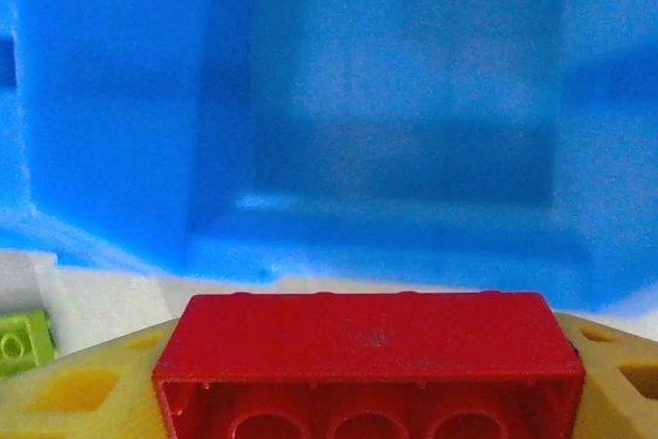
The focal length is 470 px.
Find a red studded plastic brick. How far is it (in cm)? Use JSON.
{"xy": [320, 372], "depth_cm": 6.5}
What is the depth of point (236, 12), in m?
0.187
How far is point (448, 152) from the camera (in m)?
0.192
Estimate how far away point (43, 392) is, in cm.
6.7
